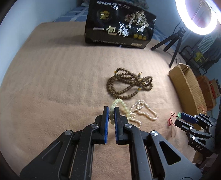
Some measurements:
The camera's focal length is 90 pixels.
<question>Say the depth of the beads located at <112, 111>. In centimetres, please.</question>
<answer>12.1 cm</answer>
<question>What is the depth value of point <99, 78> in centimetres?</question>
<answer>19.0 cm</answer>
<question>From where the camera stands, is point <89, 62> or point <122, 119> closer?</question>
<answer>Point <122, 119></answer>
<question>How far are point <99, 78> and the beads located at <112, 111> from each other in centimetres?</question>
<answer>9.2 cm</answer>
<question>How far does point <70, 80> lie from the point of view of this shot in centimetres?</question>
<answer>16.9 cm</answer>
<question>Distance of point <39, 62> from camera < 10 cm? Yes or no?</question>
<answer>No</answer>
<question>What depth would a depth sensor at the camera report for point <178, 110> in centimetres?</question>
<answer>20.9 cm</answer>
<question>Give me the depth of point <100, 46>. In centimetres, please.</question>
<answer>24.3 cm</answer>
